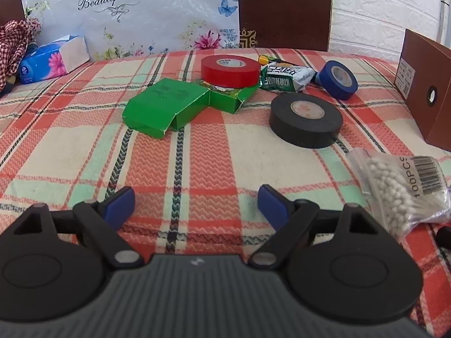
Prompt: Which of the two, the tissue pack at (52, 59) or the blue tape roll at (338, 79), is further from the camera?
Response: The tissue pack lies farther out.

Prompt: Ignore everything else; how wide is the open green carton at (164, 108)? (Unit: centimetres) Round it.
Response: Something like 8cm.

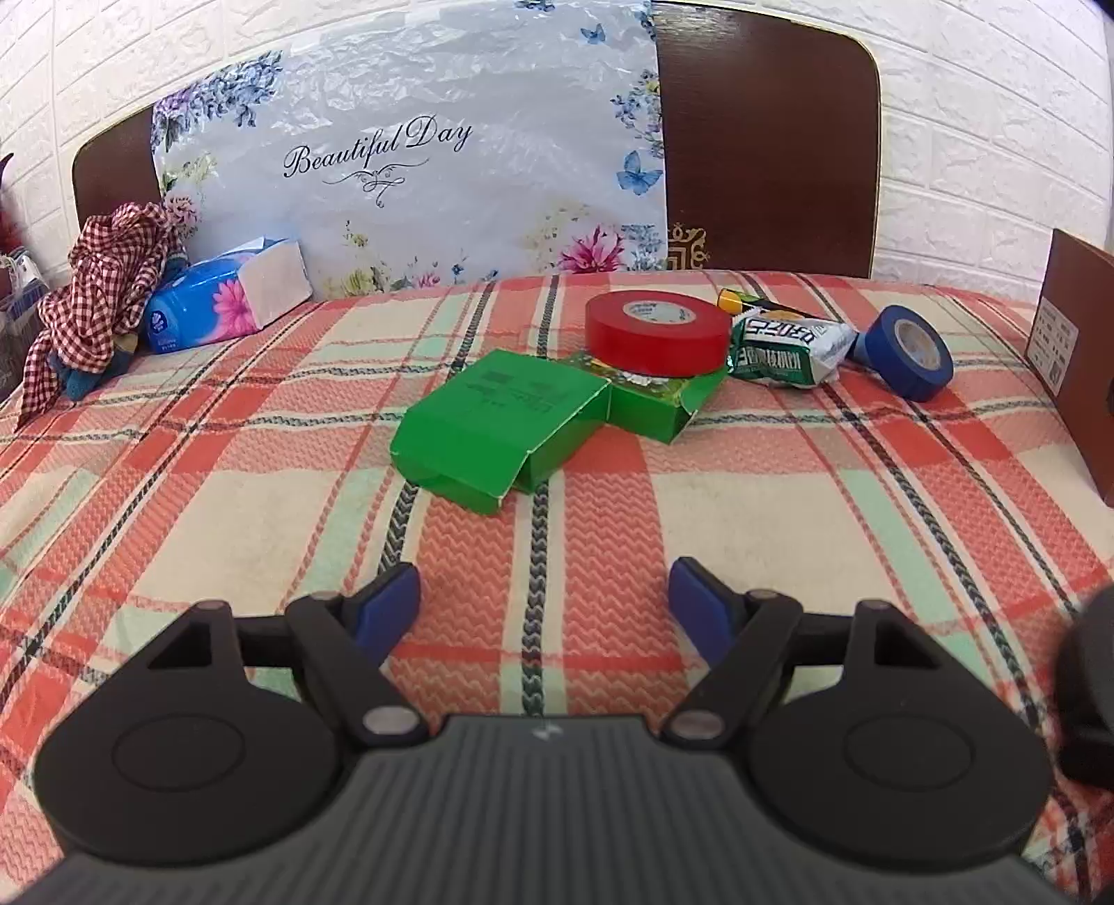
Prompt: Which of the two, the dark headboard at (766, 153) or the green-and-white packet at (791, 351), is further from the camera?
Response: The dark headboard lies farther out.

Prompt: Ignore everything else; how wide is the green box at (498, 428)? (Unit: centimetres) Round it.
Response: Something like 8cm.

